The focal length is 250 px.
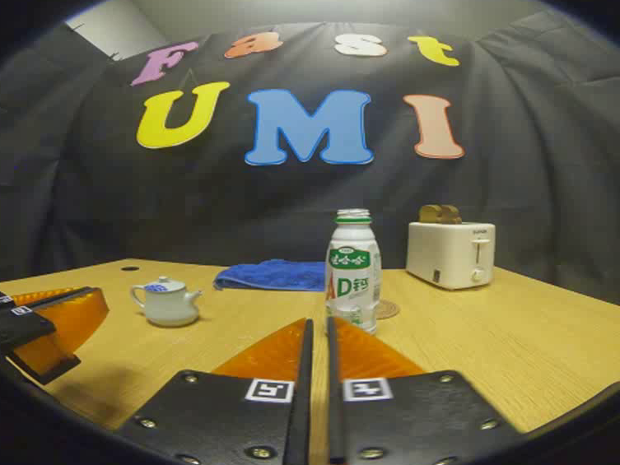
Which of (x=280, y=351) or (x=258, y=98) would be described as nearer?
(x=280, y=351)

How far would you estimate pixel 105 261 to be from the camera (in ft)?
2.128

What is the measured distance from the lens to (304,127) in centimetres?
64.1

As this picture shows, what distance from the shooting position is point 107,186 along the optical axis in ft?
2.027

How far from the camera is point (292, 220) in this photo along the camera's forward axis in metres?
0.665

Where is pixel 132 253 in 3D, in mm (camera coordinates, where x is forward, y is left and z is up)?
(706, 624, -81)

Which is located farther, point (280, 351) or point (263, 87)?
point (263, 87)

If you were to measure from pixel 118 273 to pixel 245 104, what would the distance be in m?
0.676

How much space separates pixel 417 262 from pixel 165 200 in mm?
764

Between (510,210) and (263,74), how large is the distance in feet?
3.131

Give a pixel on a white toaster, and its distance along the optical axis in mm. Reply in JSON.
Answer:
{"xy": [451, 253], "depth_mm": 432}

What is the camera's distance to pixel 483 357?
0.181 m

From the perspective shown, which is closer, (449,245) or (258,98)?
(449,245)

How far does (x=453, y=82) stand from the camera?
58.8 centimetres

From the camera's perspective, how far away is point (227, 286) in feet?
1.586

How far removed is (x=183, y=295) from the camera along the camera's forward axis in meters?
0.289

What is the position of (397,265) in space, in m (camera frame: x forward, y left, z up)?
(0.655, -0.242, -0.102)

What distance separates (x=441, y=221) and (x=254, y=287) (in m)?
0.440

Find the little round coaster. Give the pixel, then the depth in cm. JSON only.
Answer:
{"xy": [387, 308], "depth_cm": 37.1}
